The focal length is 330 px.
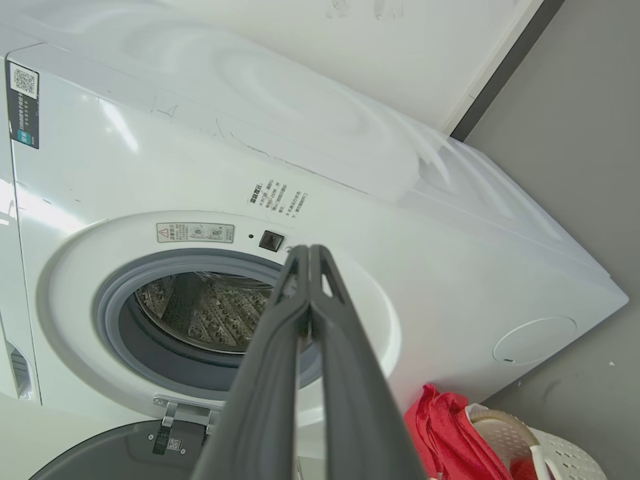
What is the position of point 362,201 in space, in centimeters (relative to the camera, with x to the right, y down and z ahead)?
(4.0, -3.7, 31.2)

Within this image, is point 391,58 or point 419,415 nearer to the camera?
point 419,415

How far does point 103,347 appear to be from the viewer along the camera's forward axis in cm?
47.4

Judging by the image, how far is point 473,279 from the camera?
38.6 cm

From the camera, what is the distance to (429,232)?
0.340m

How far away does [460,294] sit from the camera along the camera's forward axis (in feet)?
1.316

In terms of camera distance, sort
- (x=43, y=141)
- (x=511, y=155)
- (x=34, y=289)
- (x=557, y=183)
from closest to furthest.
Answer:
(x=43, y=141)
(x=34, y=289)
(x=557, y=183)
(x=511, y=155)

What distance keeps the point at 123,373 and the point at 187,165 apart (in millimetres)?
422

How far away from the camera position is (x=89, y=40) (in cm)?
29.7

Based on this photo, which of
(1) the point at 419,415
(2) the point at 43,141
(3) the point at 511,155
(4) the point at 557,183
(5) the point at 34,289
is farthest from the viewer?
(3) the point at 511,155

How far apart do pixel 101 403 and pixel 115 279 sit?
1.005 feet

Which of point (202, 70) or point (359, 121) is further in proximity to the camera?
point (359, 121)

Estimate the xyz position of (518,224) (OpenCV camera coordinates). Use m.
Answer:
(0.276, -0.022, 0.464)

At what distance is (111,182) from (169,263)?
11.9 centimetres

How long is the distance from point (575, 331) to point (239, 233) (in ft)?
1.578

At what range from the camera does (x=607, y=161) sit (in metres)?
0.545

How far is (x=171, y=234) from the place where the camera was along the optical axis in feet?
1.146

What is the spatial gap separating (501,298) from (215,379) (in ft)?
1.577

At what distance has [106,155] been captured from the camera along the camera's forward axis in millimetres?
270

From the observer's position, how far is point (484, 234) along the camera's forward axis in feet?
1.214

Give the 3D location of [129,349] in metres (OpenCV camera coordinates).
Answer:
(-0.289, 0.167, 0.483)

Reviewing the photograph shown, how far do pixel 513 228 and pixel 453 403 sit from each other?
10.35 inches

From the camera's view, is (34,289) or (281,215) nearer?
(281,215)
